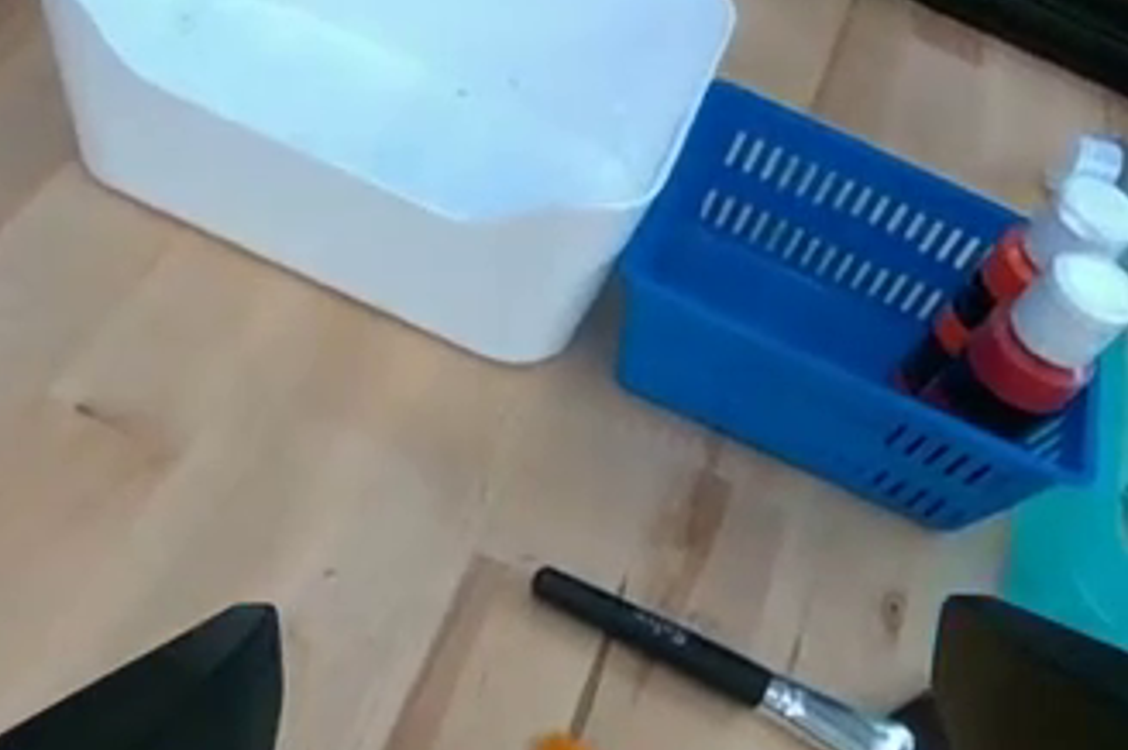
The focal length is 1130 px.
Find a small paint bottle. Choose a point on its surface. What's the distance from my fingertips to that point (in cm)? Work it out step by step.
Where the fingertips would meet: at (640, 662), depth ≈ 10.9 cm
Small paint bottle: at (1005, 390), depth ≈ 32.6 cm
Forward = object depth − fingertip depth = 32.6 − 10.9 = 21.7 cm
Right of the fingertips ≈ 12.8 cm
Down from the fingertips ≈ -4.2 cm
Total distance = √(forward² + right² + down²) = √(21.7² + 12.8² + (-4.2)²) = 25.5 cm
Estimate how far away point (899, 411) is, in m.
0.328
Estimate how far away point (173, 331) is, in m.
0.344
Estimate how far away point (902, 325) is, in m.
0.426
